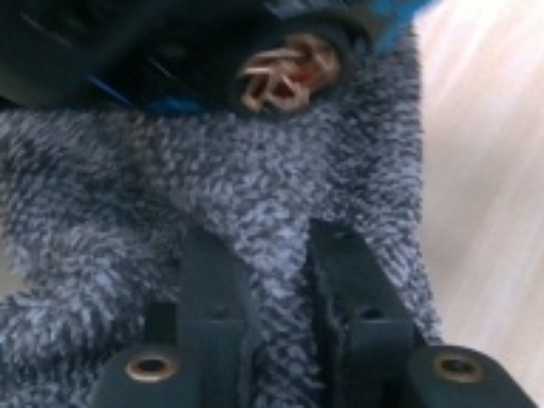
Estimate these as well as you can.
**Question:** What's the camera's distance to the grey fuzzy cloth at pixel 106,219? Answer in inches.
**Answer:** Somewhere near 4.0 inches.

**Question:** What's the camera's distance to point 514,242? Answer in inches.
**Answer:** Somewhere near 7.8 inches.

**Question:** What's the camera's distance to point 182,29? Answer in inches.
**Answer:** Somewhere near 3.3 inches.

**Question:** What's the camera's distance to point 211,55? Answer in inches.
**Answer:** Somewhere near 3.6 inches.

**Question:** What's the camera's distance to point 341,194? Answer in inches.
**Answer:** Somewhere near 4.1 inches.

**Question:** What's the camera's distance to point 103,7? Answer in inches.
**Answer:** Somewhere near 2.4 inches.

